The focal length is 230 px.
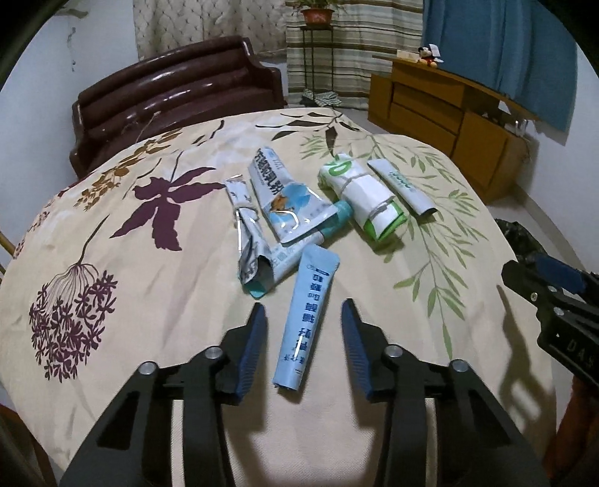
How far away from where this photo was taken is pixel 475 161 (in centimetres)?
102.1

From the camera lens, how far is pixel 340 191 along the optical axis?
168mm

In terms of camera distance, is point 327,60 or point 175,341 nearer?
point 175,341

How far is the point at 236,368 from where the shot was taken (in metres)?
0.070

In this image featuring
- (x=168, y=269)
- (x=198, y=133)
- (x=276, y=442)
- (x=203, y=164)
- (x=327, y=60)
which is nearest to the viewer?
(x=276, y=442)

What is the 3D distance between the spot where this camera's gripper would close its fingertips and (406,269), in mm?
73

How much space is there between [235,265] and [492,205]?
1628 mm

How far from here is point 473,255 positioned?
143 mm

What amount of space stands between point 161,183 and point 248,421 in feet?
0.811

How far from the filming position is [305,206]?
158 mm

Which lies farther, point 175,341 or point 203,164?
point 203,164

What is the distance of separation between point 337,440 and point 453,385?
63 mm

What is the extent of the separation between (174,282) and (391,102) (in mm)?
2010

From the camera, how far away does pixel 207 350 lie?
0.077m

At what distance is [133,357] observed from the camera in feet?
0.339

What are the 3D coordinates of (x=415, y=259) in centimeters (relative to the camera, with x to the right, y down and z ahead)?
(7.8, 0.5, 14.6)

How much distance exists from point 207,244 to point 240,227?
28 mm

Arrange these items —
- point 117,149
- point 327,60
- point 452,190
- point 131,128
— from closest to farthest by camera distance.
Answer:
point 452,190 → point 117,149 → point 131,128 → point 327,60

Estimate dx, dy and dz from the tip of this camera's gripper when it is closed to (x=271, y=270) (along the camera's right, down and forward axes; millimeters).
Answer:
(-18, -24, 4)

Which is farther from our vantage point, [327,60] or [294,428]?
[327,60]

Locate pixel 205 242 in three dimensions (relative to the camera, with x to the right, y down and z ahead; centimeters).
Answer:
(-7.2, -0.7, 16.0)

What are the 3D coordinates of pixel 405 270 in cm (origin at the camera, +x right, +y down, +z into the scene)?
(6.8, 1.3, 14.2)

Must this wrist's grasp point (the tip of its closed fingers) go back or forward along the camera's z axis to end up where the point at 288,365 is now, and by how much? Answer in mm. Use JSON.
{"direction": "back", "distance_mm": 35}

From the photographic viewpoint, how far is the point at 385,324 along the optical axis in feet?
0.390

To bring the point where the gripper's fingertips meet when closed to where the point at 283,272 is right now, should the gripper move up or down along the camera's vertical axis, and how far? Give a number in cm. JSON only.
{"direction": "up", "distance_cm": 2.2}

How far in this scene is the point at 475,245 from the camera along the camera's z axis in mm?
148

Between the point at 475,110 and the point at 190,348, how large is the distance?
1.663 meters
